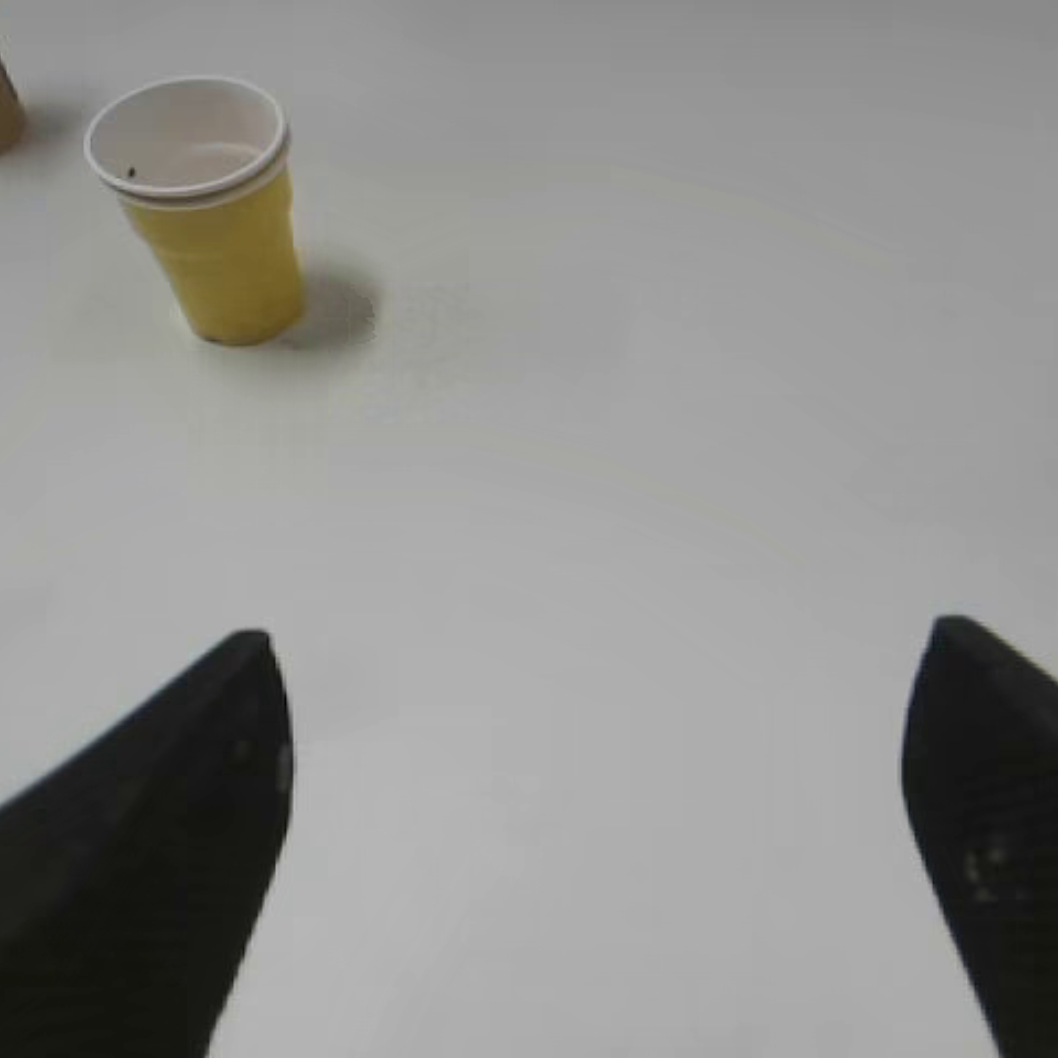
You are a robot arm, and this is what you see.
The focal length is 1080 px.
Starting from the middle of the photo, should the arm slide right or left to touch the cup?
Left.
For someone behind the camera facing the same way, is the cup on their right-hand side?
No.
